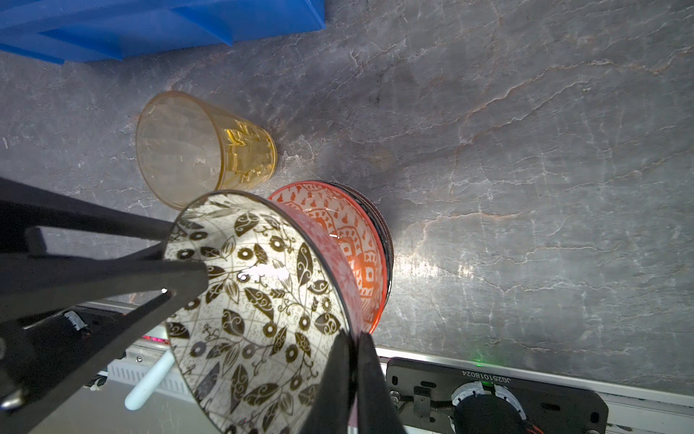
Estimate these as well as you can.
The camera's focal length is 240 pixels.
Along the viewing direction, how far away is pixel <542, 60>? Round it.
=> Around 0.19m.
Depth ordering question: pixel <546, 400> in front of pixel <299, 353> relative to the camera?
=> No.
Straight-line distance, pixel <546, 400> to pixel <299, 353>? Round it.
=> Around 0.25m.
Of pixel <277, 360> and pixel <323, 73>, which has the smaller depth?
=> Pixel <277, 360>.
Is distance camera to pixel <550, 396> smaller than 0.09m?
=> No.
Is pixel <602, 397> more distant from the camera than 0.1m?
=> Yes.
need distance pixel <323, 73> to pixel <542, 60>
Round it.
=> Around 0.18m.
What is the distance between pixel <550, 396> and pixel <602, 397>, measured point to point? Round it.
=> Around 0.04m.
